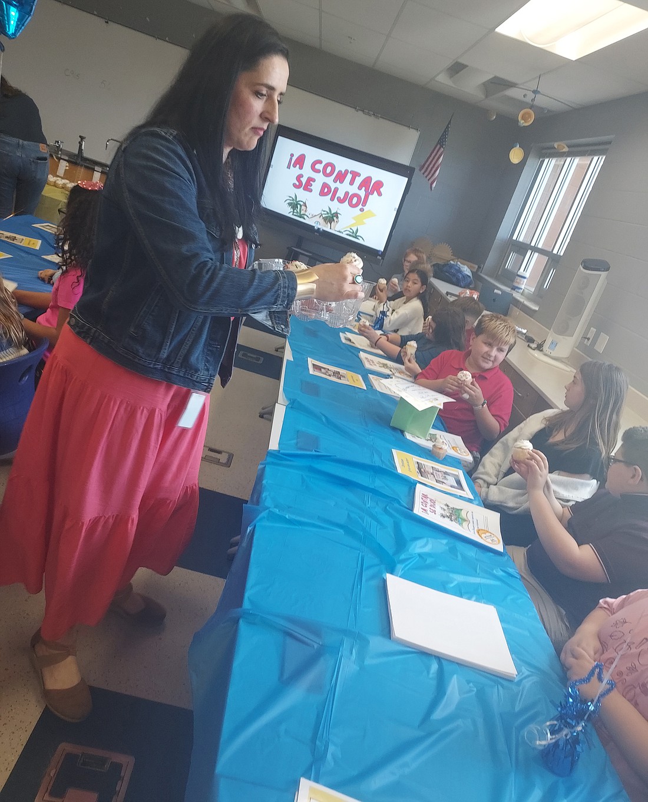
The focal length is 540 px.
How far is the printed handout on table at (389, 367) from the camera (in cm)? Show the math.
Endpoints: (359, 358), (412, 377)
True size: about 29.5 cm
Size in the image = sqrt((412 - 359)^2 + (377 - 358)^2) = 56 px
Depth = focal length * true size / size in the image = 540 * 29.5 / 56 = 284.5 cm
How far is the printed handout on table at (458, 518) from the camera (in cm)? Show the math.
Endpoints: (414, 495), (501, 534)
True size: about 27.3 cm
Size in the image = sqrt((501 - 414)^2 + (534 - 495)^2) = 95 px
Depth = focal length * true size / size in the image = 540 * 27.3 / 95 = 155.2 cm
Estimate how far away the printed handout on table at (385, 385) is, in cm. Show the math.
Endpoints: (368, 378), (399, 392)
True size: about 15.1 cm
Size in the image = sqrt((399 - 368)^2 + (392 - 378)^2) = 34 px
Depth = focal length * true size / size in the image = 540 * 15.1 / 34 = 239.8 cm
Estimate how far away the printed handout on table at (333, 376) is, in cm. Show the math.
Endpoints: (308, 365), (365, 384)
True size: about 27.0 cm
Size in the image = sqrt((365 - 308)^2 + (384 - 365)^2) = 60 px
Depth = focal length * true size / size in the image = 540 * 27.0 / 60 = 243.0 cm
